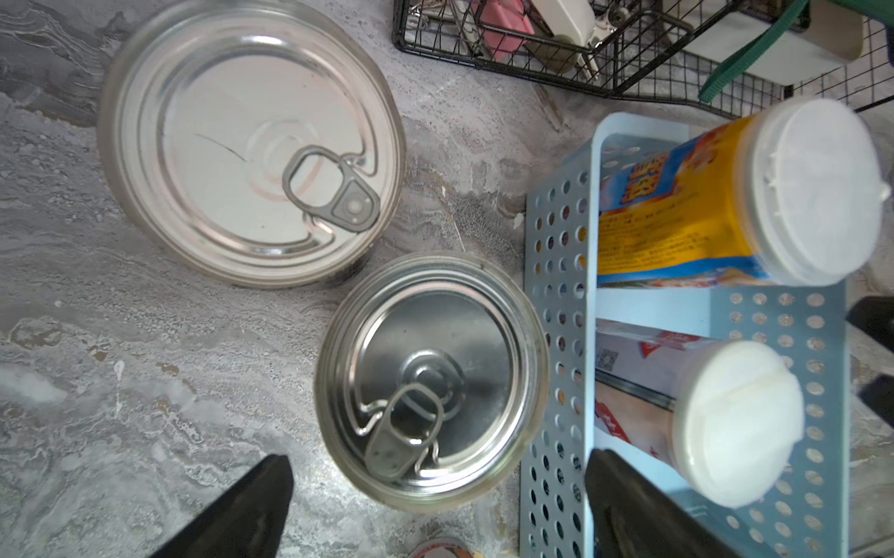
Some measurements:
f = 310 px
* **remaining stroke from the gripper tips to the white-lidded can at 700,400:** 3.0 cm
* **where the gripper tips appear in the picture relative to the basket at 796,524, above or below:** above
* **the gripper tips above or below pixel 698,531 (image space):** above
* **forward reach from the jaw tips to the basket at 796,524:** 6.7 cm
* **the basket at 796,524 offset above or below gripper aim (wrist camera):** down by 16.0 cm
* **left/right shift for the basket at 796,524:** right by 26.1 cm
